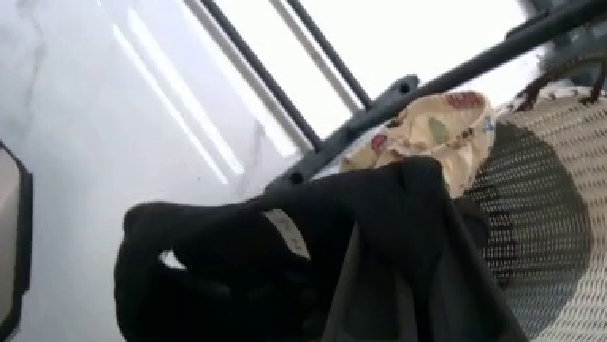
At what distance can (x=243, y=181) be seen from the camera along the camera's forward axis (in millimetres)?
922

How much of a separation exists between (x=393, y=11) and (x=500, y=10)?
0.333 meters

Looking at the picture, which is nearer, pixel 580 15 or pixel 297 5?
pixel 580 15

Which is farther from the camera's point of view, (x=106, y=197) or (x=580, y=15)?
(x=106, y=197)

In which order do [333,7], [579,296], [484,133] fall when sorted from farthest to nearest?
[333,7] → [579,296] → [484,133]

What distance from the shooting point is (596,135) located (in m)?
0.743

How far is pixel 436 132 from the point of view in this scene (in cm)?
49.5

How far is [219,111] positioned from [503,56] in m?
0.495

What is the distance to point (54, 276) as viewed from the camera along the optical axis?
0.780 m

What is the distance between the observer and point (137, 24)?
2.922 feet

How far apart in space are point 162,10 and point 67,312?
0.511 metres

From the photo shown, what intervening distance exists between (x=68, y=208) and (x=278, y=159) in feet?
1.145

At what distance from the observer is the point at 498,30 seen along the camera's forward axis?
1247 millimetres

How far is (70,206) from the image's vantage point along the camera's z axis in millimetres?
803

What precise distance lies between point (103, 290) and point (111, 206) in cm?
12.8

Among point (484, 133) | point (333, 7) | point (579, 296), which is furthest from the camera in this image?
point (333, 7)

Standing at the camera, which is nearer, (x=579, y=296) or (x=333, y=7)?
(x=579, y=296)

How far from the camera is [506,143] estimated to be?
2.772ft

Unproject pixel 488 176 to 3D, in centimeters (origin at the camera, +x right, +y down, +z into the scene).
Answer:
(34.8, 1.0, 93.0)

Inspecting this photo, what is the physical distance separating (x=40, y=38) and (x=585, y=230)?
0.942 meters

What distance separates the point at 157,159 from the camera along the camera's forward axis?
34.11 inches

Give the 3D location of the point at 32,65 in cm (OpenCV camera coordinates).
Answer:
(-39.9, -15.5, 81.3)

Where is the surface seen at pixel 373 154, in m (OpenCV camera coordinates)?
(0.073, -0.017, 0.526)
